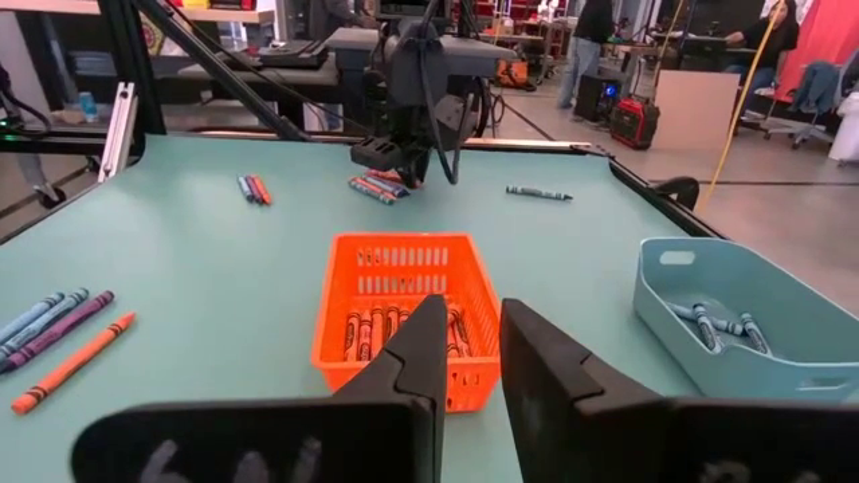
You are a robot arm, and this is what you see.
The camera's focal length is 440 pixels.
> With this view, which vertical direction should the gripper go to avoid bumping into the orange crayon at (43,389)?
up
> Quick one: in the image, is the orange basket at (389,267) down or up from the orange crayon at (43,389)?
up
> To end up at the orange basket at (389,267), should the orange crayon at (43,389) be nudged left or right?
right
> If the robot's other arm moved the purple crayon at (63,326) into line with this gripper, toward which side of the image would it move it?
right
> To increase the distance from the purple crayon at (63,326), which vertical direction in the image should the gripper take?
up
